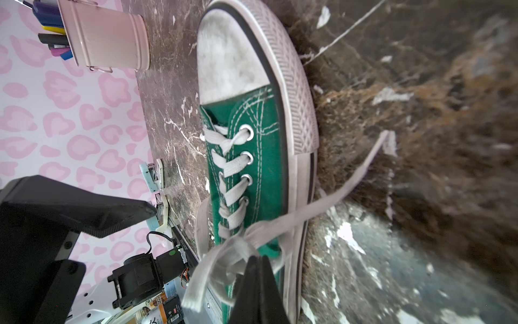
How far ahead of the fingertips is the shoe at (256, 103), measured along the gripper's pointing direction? Still 1.6 inches.
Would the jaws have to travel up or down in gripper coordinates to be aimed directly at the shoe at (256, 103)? It's up in the gripper's frame.
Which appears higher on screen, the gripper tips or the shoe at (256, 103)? The shoe at (256, 103) is higher in the frame.
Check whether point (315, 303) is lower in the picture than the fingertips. Yes.
